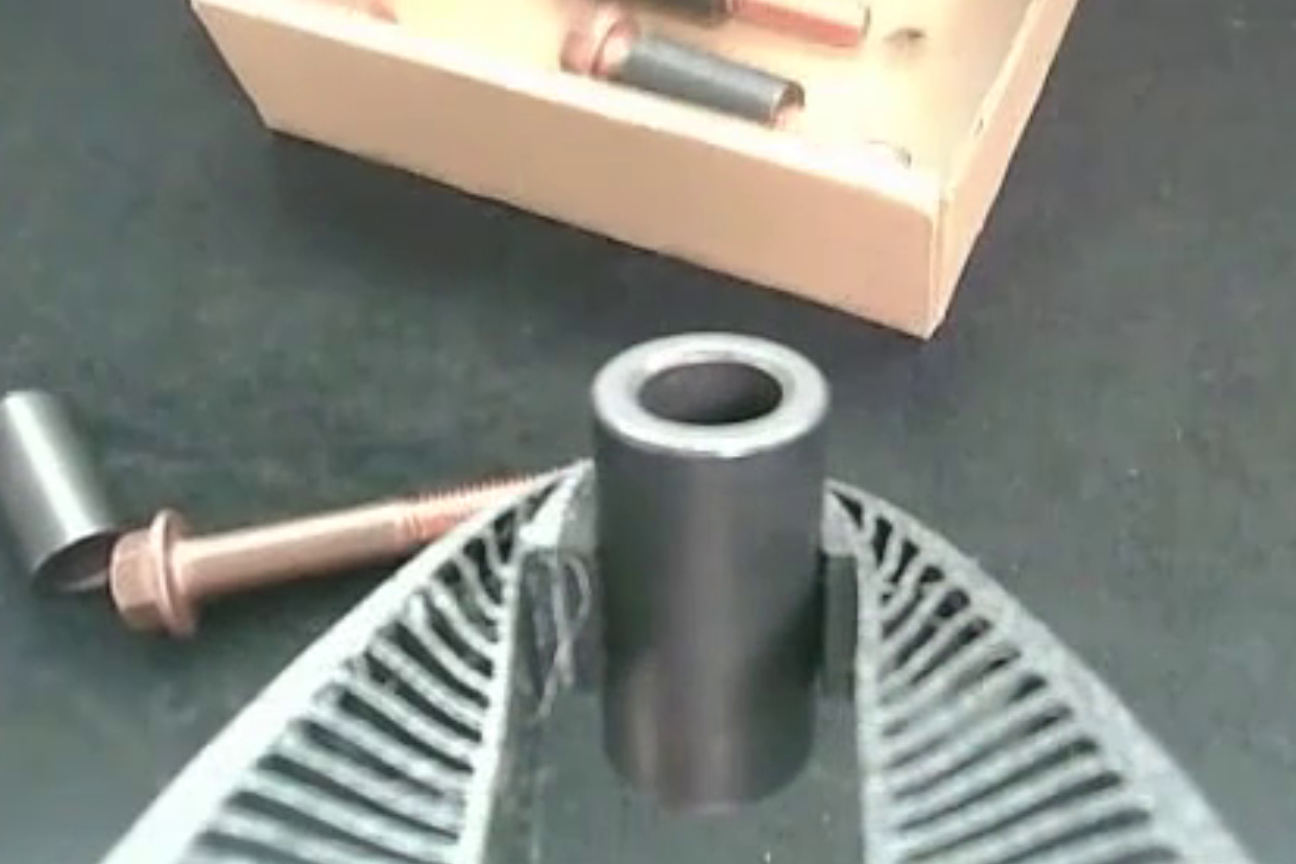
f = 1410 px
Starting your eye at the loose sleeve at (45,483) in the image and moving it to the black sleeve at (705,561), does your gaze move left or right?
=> Right
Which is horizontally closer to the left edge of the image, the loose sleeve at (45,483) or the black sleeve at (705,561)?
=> The loose sleeve
